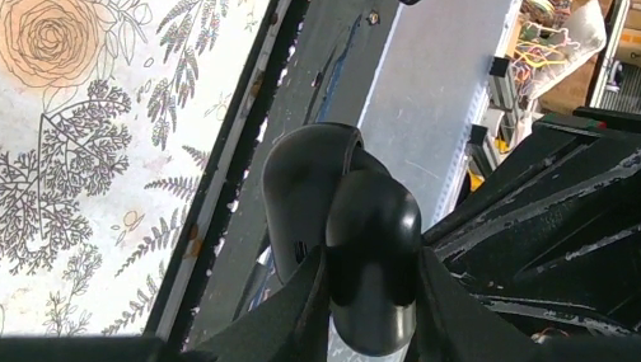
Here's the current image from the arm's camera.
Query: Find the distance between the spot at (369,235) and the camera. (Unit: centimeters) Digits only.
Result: 12.6
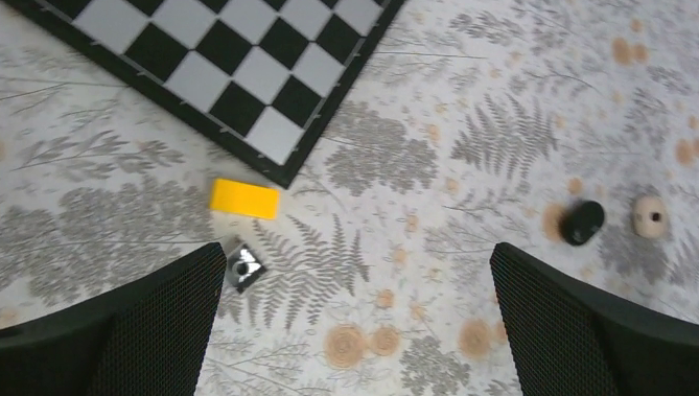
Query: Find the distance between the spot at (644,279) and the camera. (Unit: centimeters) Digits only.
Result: 57.8
